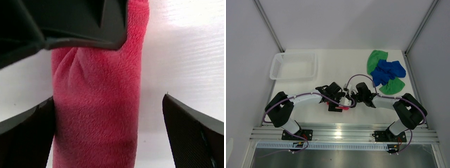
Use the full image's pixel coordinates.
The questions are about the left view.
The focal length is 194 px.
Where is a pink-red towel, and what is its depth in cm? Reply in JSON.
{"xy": [95, 118], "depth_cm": 12.1}
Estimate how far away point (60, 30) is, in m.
0.063
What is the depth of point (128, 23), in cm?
11.8
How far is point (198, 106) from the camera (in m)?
0.172
